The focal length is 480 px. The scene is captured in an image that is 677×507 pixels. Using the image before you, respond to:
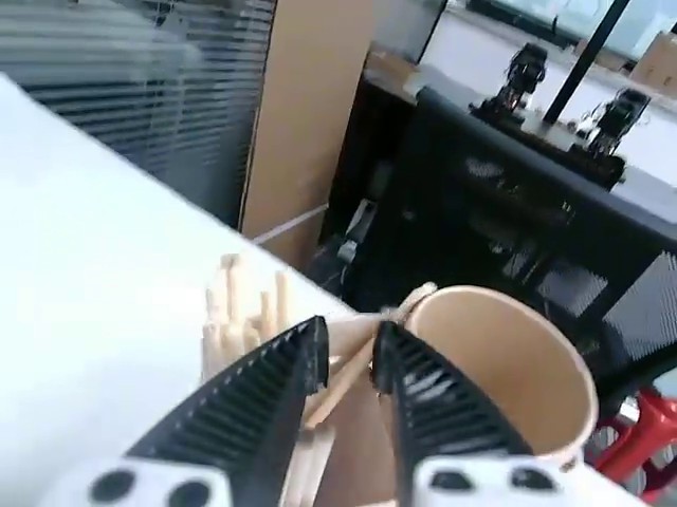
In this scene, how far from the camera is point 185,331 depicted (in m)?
0.353

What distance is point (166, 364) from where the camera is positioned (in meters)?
0.327

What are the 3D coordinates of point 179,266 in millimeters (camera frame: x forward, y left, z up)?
(397, 140, -11)

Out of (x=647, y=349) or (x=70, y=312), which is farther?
(x=647, y=349)

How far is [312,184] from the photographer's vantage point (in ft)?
4.682

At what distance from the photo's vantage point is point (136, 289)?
36.4 cm

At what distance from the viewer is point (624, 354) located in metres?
0.628

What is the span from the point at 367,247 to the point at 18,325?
506 mm

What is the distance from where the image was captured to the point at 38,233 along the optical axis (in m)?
0.366

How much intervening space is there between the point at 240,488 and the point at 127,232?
14.55 inches

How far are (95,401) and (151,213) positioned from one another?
19.1 centimetres

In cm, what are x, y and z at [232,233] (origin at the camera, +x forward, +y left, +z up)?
(45.2, 11.0, 1.9)

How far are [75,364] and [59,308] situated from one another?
47mm

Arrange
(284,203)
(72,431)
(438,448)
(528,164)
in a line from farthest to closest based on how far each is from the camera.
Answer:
(284,203) > (528,164) > (72,431) > (438,448)

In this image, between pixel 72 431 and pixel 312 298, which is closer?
pixel 72 431

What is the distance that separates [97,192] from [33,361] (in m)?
0.180

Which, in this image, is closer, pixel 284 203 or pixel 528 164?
pixel 528 164

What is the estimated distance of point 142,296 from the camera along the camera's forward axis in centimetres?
36.1

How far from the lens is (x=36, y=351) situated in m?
0.300

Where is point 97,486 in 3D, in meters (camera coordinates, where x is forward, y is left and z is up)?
(0.073, 0.038, -0.035)

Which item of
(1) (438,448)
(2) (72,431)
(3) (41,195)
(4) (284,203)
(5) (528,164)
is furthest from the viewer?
(4) (284,203)

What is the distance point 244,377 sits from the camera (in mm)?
105

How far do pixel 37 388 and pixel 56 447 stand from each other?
0.041 meters
